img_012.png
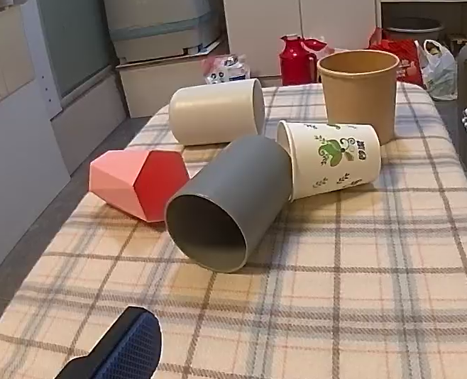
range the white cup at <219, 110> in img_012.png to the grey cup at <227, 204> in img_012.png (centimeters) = 20.8
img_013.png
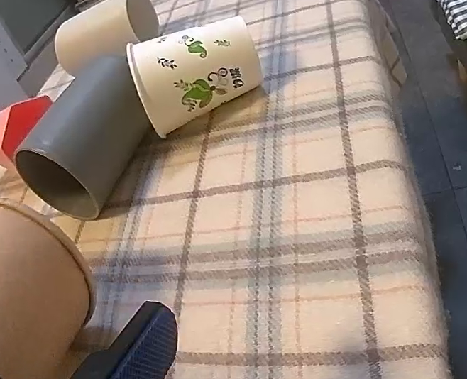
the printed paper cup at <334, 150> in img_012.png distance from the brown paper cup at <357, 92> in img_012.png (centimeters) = 9.4
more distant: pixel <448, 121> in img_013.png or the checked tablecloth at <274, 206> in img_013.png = pixel <448, 121> in img_013.png
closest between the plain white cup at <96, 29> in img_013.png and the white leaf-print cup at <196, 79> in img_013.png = white leaf-print cup
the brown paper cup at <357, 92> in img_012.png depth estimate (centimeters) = 41.0
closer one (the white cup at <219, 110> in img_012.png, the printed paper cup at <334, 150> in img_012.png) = printed paper cup
